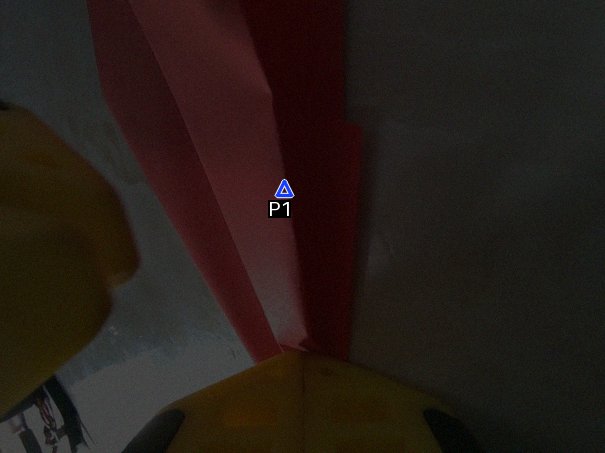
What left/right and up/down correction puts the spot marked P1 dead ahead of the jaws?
0.4 centimetres left, 4.8 centimetres up
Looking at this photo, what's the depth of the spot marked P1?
7.3 centimetres
